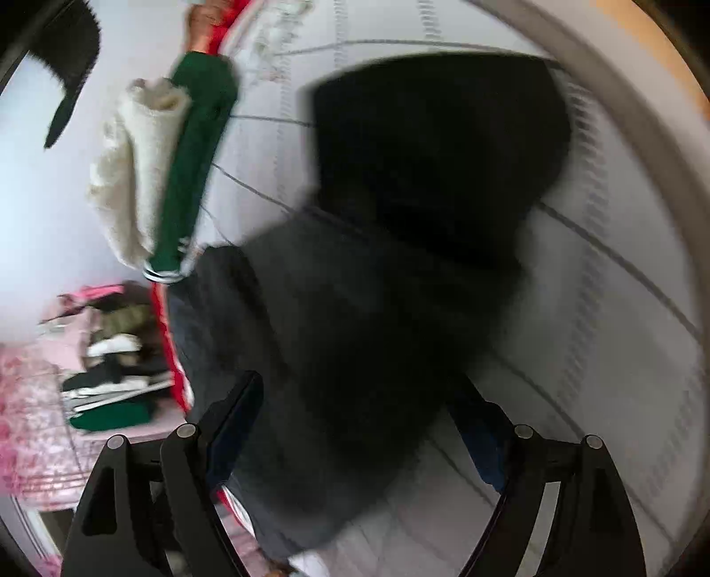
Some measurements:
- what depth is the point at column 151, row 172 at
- 250mm
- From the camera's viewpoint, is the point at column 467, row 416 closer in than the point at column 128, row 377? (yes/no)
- yes
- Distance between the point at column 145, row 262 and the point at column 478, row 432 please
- 512mm
